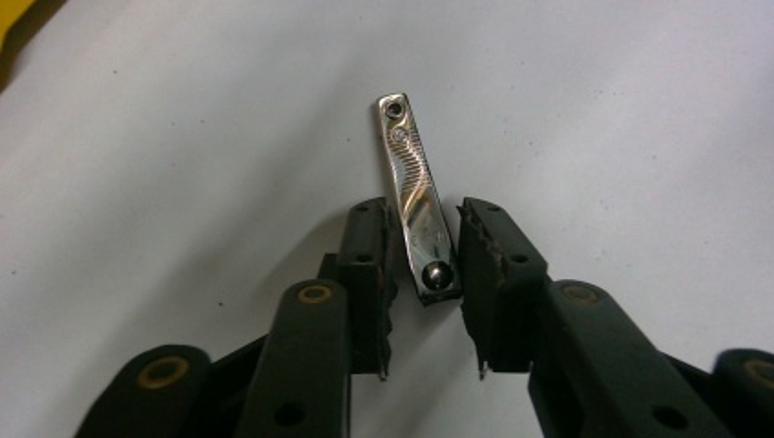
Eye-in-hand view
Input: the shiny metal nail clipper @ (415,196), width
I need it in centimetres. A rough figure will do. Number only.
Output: 1
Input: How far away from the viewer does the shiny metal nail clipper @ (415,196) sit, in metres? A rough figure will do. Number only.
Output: 0.10
